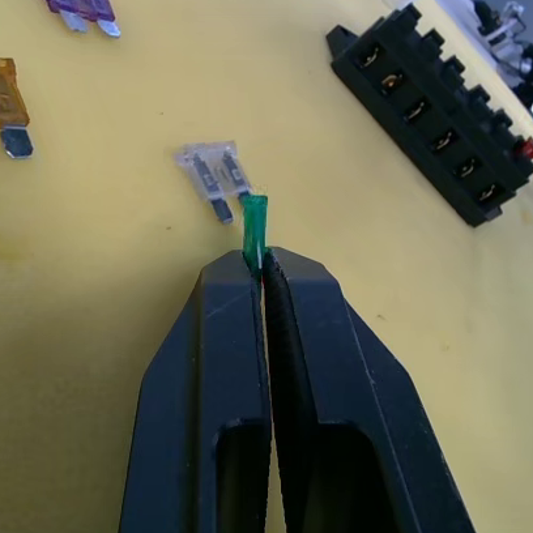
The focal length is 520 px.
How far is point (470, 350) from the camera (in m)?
0.158
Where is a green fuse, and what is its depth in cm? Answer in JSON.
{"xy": [255, 227], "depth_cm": 10.5}
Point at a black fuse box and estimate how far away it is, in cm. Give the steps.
Position in the image: (433, 107)
Endpoints: (366, 30), (512, 197)
Span in pixels = √((512 - 366)² + (197 - 30)²) = 222 px
True span ≈ 9.2 cm
Distance from the camera = focal length · true span / span in pixels = 520 · 9.2 / 222 = 21.5 cm
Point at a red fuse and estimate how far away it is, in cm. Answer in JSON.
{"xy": [528, 150], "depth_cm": 21.4}
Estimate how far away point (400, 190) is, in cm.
20.2
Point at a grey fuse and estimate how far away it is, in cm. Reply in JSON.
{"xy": [216, 174], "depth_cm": 12.5}
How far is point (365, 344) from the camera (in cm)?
6.8
